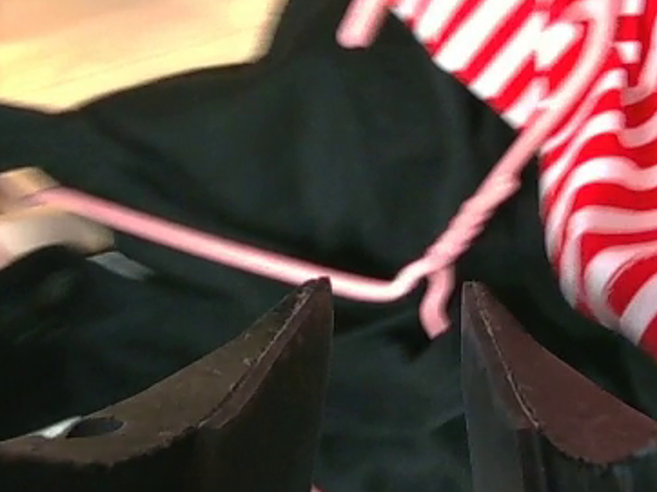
### Which side of the fingers is the black cloth at (296, 162) on, and how far over? (Unit: mm) A rough figure will do. Answer in JSON. Use signs: + is right.
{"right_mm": -28}

### Depth of the black cloth at (296, 162) from the viewer? (Unit: mm) A rough figure will do. Answer in JSON.
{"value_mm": 192}

